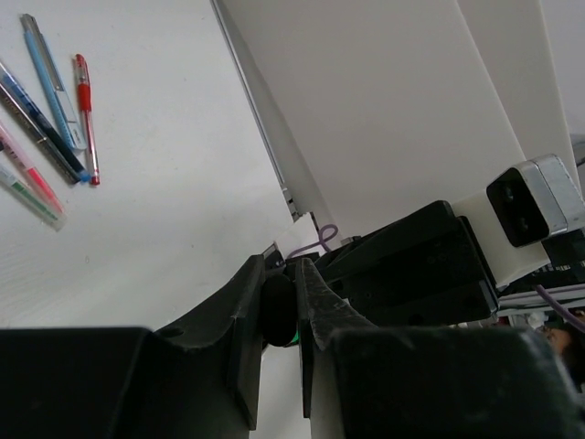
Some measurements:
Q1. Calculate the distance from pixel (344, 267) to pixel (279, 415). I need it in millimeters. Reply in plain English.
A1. Straight line: 431 mm.

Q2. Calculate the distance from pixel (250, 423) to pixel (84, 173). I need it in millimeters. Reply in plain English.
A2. Straight line: 351 mm.

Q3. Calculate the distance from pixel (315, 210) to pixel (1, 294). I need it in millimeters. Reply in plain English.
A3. Straight line: 644 mm.

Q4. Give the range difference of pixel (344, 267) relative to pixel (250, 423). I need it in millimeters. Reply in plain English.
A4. 127 mm more distance.

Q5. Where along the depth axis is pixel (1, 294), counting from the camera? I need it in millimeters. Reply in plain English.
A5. Roughly 283 mm from the viewpoint.

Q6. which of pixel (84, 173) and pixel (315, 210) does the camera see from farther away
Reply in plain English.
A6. pixel (315, 210)

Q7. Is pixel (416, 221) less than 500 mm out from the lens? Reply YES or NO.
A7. YES

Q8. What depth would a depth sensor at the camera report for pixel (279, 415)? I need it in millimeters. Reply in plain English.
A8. Maybe 555 mm.

